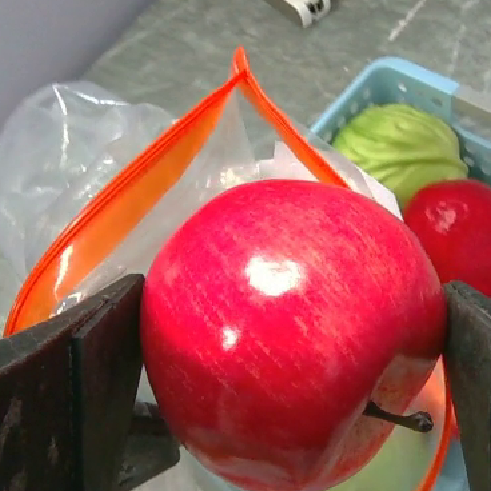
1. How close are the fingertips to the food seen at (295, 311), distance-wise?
Estimated at 1.7 inches.
